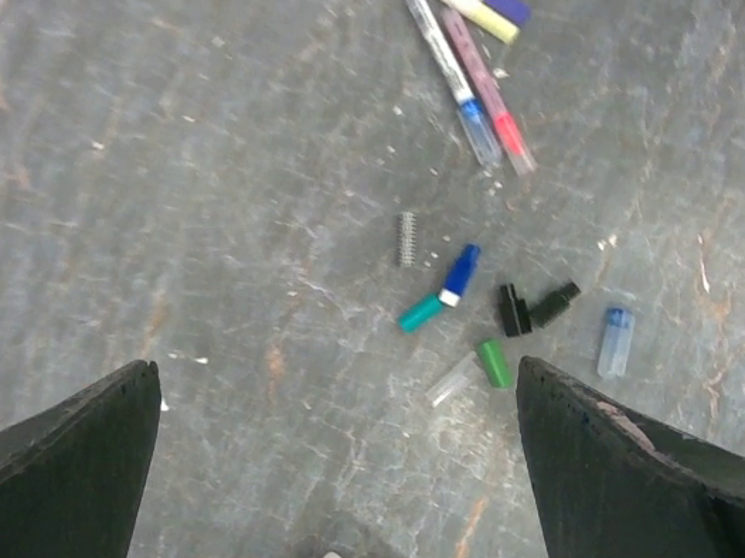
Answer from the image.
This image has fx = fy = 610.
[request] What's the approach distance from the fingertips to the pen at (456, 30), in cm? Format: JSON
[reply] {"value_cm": 30.2}
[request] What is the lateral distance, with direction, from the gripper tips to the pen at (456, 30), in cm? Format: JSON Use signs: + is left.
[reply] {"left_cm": -7.7}
